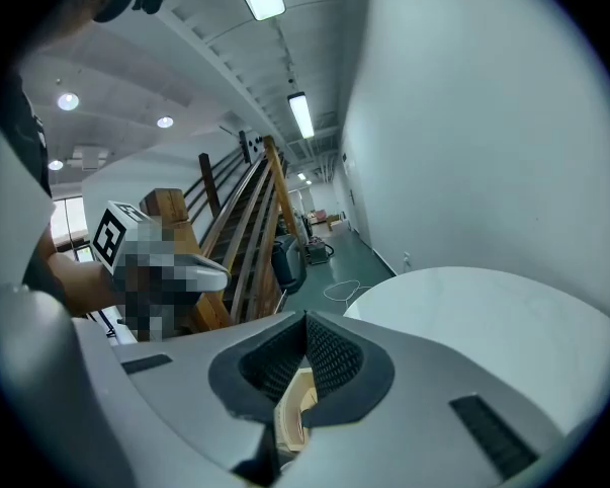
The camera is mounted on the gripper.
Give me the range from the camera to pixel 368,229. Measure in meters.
2.39 m

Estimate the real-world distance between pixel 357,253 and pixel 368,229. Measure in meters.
0.51 m

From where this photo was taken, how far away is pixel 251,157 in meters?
4.46 m

